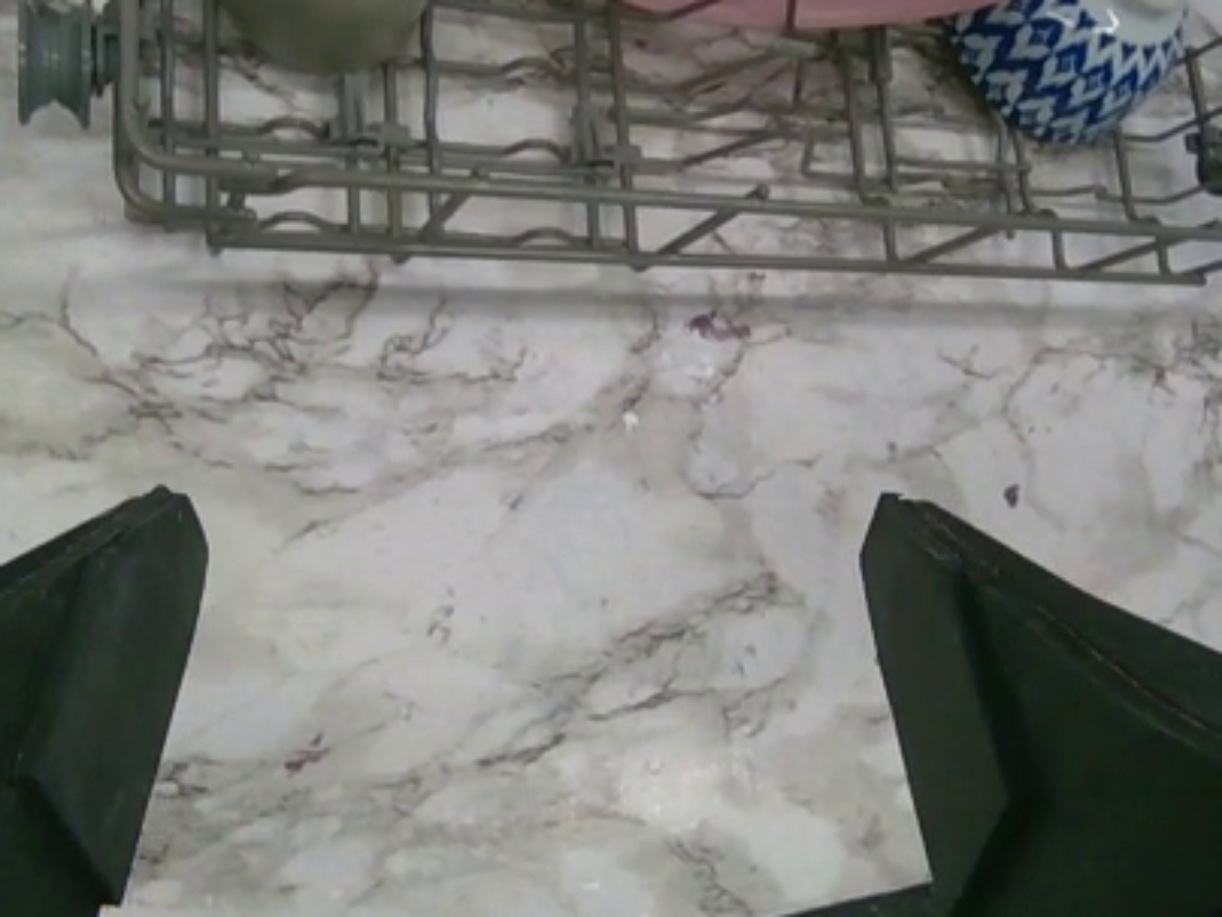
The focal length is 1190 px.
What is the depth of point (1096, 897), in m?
0.088
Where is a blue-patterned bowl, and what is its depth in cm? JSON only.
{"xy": [1063, 59], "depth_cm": 46.6}
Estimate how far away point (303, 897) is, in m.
0.352
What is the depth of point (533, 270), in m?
0.413
